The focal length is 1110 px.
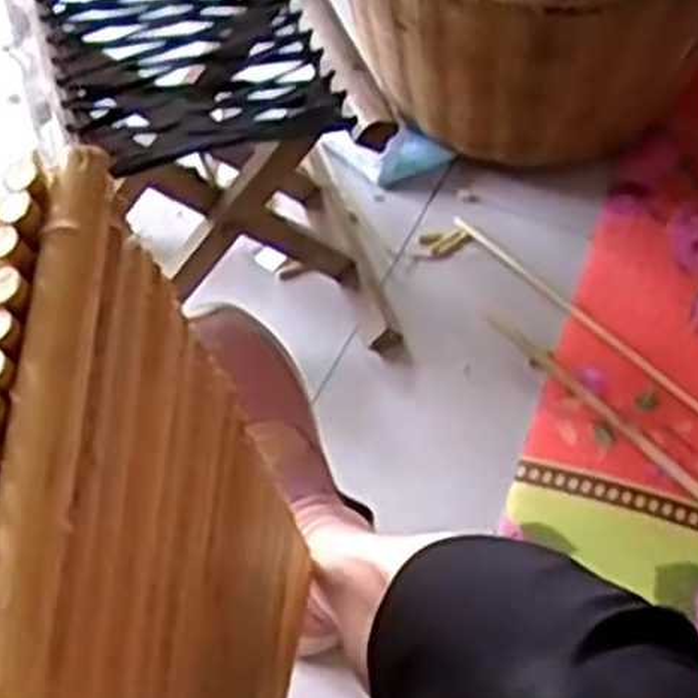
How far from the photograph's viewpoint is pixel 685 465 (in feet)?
2.79

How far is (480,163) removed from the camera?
102.7cm

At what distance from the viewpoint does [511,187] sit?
1.03 metres

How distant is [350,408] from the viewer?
0.90 meters

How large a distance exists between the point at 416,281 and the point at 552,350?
0.445 feet

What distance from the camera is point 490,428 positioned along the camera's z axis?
886 millimetres

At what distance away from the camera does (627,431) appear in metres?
0.87

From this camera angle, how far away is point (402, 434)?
2.930 ft

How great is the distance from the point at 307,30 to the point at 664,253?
39.7 cm

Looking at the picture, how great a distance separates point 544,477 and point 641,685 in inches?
19.79

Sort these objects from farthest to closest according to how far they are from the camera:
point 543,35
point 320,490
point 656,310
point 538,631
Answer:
point 656,310 → point 543,35 → point 320,490 → point 538,631

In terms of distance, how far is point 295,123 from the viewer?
76.1 centimetres

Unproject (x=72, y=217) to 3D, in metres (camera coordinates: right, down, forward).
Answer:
(-0.051, -0.025, 0.210)

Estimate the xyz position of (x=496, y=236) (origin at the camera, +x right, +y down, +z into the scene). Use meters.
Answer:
(0.135, -0.102, 0.998)

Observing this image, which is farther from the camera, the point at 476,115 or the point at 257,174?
the point at 476,115

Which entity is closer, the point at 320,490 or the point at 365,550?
the point at 365,550

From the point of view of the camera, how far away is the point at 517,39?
0.85 m

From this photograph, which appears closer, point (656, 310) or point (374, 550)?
point (374, 550)

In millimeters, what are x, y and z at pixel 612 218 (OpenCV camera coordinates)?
(239, -118, 988)

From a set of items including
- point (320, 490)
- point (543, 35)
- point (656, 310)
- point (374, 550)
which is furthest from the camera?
point (656, 310)

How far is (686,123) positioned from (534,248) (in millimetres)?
189

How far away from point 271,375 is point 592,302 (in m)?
0.32

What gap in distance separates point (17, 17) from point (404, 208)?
0.37 m
